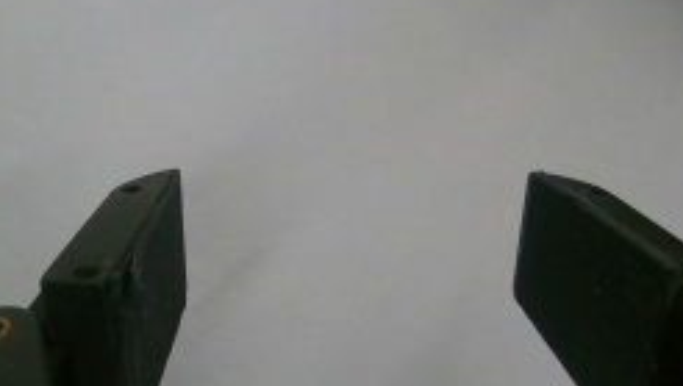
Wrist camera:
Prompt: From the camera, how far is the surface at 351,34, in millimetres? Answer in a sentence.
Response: The surface at 351,34 is at a depth of 216 mm.

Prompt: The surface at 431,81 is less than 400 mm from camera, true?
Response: yes

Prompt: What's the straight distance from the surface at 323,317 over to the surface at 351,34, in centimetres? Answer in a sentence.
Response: The direct distance between the surface at 323,317 and the surface at 351,34 works out to 10.4 cm.

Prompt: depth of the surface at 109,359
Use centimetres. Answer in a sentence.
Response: The camera is separated from the surface at 109,359 by 6.9 cm.

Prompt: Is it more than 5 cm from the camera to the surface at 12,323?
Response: yes

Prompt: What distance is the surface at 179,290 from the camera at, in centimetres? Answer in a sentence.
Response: Measured from the camera, the surface at 179,290 is 10.1 cm away.

